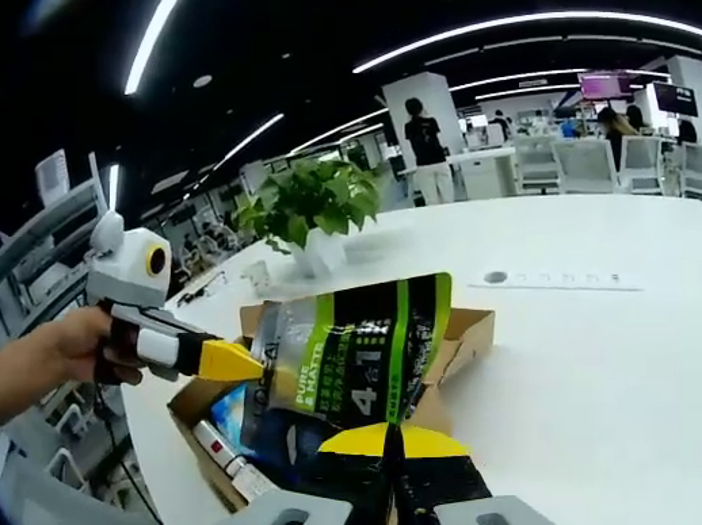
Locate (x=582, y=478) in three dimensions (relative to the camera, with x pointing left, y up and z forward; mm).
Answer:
(-172, -164, 116)

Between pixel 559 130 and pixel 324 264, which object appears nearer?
pixel 324 264

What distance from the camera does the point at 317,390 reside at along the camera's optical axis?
15.0 cm

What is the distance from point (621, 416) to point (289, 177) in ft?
2.234

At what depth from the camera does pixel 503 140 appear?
4430 mm

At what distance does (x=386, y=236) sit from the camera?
90.2 cm

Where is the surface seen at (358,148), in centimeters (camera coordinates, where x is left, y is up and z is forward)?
(-10.1, 241.9, 572.0)

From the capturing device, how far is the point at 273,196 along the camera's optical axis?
601 millimetres

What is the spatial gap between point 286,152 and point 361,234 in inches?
218.39

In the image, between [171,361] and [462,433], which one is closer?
[171,361]

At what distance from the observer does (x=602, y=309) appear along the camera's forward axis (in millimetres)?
266

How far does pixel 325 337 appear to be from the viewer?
16.0cm

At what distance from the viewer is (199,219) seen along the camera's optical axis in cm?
568.2

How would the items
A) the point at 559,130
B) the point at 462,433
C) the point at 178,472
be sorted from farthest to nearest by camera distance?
the point at 559,130 > the point at 178,472 > the point at 462,433

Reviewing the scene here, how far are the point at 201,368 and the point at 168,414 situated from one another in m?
0.387

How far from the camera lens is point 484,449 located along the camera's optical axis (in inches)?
7.43

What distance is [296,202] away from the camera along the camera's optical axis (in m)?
0.637

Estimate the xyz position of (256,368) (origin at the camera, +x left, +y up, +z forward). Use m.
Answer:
(0.068, -0.073, 0.185)

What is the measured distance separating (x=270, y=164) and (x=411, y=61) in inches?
140.60

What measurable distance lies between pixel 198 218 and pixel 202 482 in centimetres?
642.3

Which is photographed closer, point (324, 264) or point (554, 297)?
point (554, 297)

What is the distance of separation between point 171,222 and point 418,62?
5.879 metres

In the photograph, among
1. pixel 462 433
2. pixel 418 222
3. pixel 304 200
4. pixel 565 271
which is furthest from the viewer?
pixel 418 222
